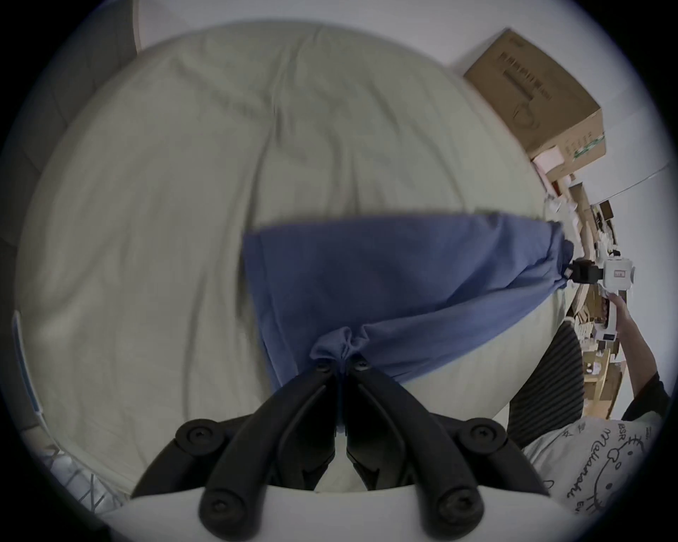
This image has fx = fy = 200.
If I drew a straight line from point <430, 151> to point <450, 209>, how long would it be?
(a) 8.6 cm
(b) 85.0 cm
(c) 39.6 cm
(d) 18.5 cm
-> (a) 8.6 cm
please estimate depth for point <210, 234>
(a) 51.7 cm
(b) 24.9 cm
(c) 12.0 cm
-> (c) 12.0 cm
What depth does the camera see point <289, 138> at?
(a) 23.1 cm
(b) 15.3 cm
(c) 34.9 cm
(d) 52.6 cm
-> (b) 15.3 cm
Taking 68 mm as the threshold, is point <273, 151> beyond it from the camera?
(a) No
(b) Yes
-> (b) Yes
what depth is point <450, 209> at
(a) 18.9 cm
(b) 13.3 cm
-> (a) 18.9 cm
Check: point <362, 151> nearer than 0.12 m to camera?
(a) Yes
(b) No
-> (b) No
